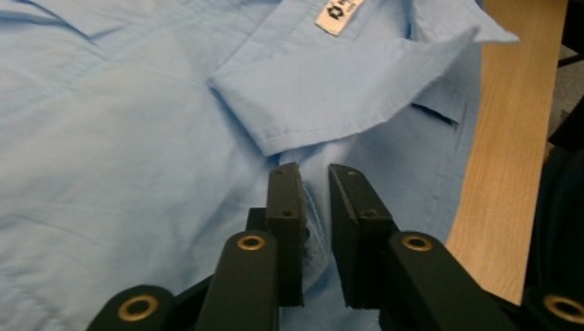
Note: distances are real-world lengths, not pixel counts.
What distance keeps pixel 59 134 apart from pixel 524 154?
0.218m

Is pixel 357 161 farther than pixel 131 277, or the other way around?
pixel 357 161

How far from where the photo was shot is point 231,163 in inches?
4.35

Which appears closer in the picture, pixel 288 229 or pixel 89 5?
pixel 288 229

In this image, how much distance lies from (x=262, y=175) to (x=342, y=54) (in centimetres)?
5.7

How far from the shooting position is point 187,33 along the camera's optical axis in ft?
0.524

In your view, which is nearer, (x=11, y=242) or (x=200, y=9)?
(x=11, y=242)

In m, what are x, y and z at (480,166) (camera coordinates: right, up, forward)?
(0.094, 0.000, 0.164)

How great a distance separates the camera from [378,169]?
143 millimetres

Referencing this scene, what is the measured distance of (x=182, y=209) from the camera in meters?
0.100

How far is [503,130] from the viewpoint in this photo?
180 millimetres

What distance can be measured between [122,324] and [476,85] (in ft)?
0.682

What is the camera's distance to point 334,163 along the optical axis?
0.108 metres

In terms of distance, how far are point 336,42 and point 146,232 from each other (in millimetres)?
100

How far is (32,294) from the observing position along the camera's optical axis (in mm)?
99

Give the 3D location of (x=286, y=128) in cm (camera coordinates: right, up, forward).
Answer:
(-0.2, 1.2, 11.0)

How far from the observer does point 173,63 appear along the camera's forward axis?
0.148 metres

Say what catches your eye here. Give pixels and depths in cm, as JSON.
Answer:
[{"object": "shirt", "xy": [118, 142], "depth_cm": 12.6}, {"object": "white label", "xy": [340, 8], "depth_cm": 14.5}]
